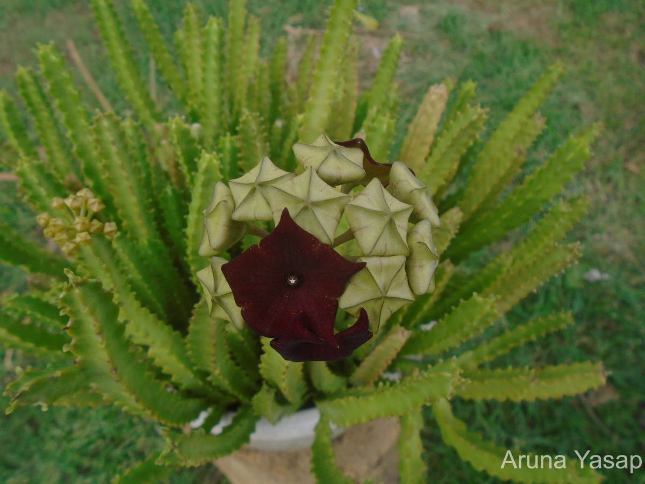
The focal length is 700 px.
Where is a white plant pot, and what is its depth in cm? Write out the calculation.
Position in the image: (278, 432)
Opposite edges: (191, 425), (342, 432)
Size in pixels = √((342 − 191)² + (432 − 425)²) = 151 px
Real size ≈ 9.3 cm
Distance = focal length × real size / size in pixels = 700 × 9.3 / 151 = 43.1 cm
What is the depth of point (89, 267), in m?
0.365
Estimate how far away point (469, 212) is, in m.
0.486
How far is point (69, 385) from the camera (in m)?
0.318
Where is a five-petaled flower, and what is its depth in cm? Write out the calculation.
Position in the image: (295, 294)
Opposite edges: (259, 244), (343, 357)
Size in pixels = √((343 − 259)² + (357 − 244)²) = 141 px
Real size ≈ 5.5 cm
Distance = focal length × real size / size in pixels = 700 × 5.5 / 141 = 27.3 cm
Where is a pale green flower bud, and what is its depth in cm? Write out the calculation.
Position in the image: (309, 204)
Opposite edges: (271, 185), (339, 220)
Size in pixels = √((339 − 271)² + (220 − 185)²) = 76 px
Real size ≈ 3.1 cm
Distance = focal length × real size / size in pixels = 700 × 3.1 / 76 = 28.6 cm
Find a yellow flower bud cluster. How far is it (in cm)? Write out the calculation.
Position in the image: (75, 221)
Opposite edges: (43, 230), (113, 222)
Size in pixels = √((113 − 43)² + (230 − 222)²) = 70 px
Real size ≈ 3.6 cm
Distance = focal length × real size / size in pixels = 700 × 3.6 / 70 = 36.0 cm
